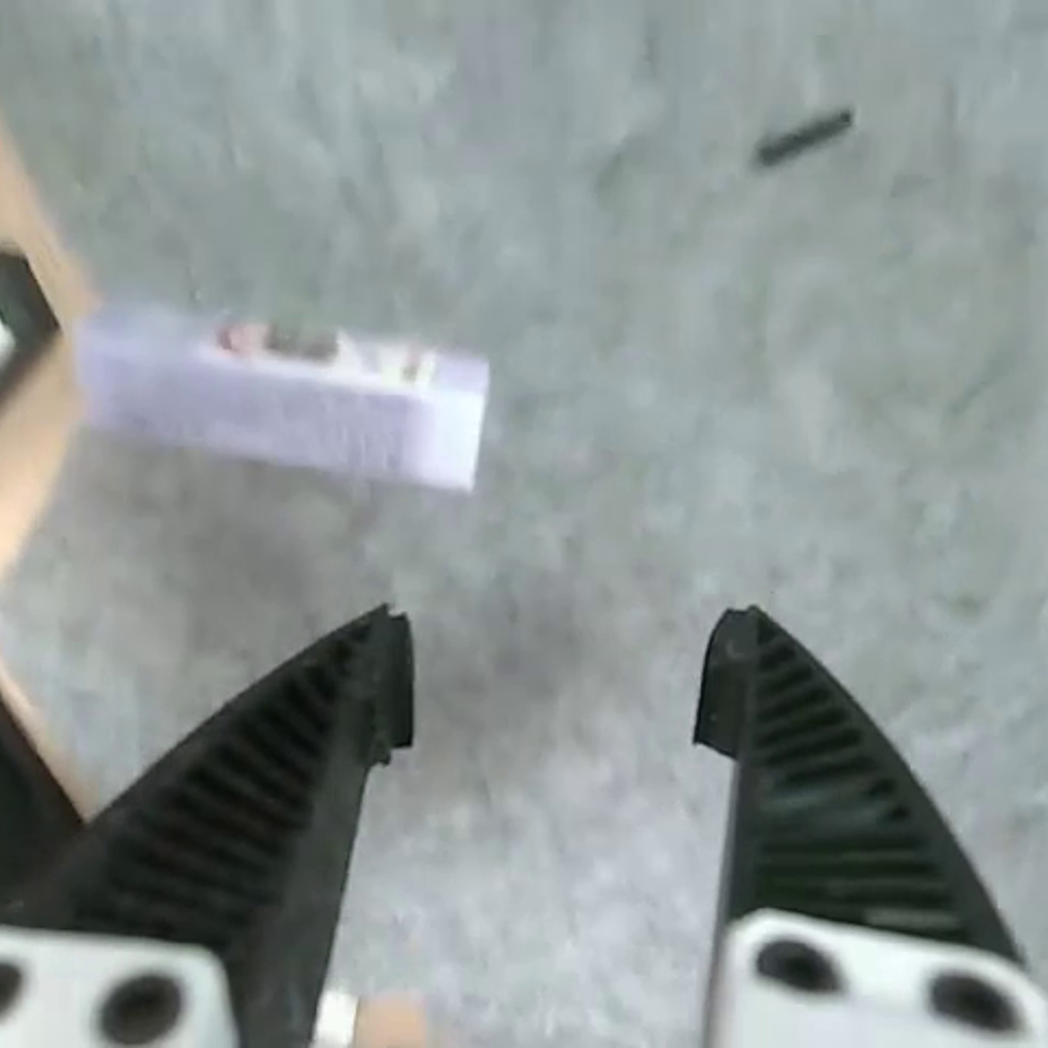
From one end to the other, the lavender block is roughly 6.3 centimeters.
The camera is separated from the lavender block by 15.5 centimeters.
